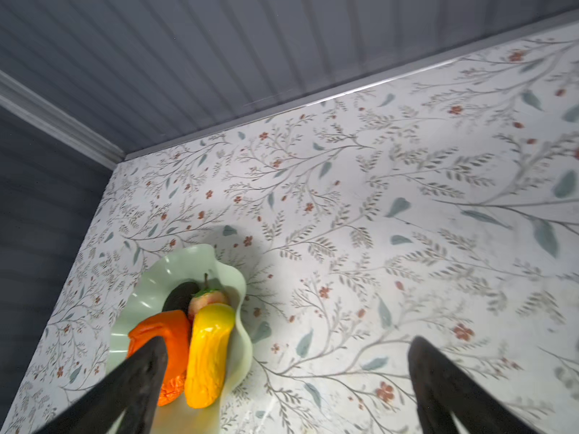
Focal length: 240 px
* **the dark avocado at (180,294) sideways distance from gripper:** 0.14 m left
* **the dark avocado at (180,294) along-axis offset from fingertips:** 0.19 m
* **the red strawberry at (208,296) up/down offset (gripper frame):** 0.14 m down
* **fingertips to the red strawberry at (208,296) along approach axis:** 0.17 m
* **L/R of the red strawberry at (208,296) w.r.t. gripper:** Left
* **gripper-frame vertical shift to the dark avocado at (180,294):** 0.16 m down
